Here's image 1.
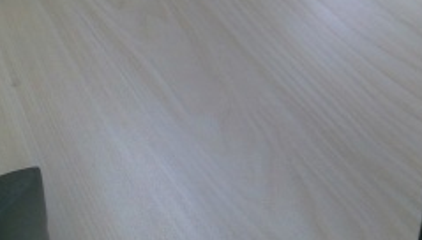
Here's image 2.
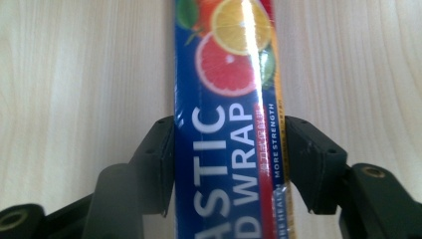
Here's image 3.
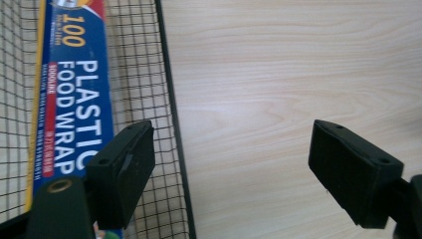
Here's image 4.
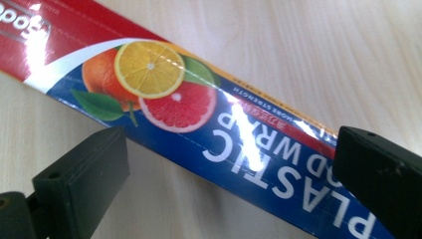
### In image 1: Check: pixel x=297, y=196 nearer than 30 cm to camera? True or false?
true

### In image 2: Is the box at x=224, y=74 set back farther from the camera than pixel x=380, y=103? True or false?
false

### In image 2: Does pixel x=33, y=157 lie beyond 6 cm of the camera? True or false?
true

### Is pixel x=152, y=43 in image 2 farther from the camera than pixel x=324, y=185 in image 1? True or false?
false

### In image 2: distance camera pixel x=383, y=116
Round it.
15 cm

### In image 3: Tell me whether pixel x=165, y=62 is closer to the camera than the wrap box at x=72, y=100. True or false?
false

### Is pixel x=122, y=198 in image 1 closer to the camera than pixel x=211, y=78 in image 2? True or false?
false

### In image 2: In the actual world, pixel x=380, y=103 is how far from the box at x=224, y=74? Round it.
13 cm

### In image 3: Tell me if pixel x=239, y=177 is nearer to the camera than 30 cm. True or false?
true

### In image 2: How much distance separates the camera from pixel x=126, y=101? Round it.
14 cm

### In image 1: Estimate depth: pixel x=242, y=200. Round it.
19 cm

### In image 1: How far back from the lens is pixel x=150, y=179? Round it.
19 cm

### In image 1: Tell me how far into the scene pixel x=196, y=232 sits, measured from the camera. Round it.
17 cm

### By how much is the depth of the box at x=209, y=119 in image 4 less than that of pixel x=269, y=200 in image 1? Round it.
9 cm

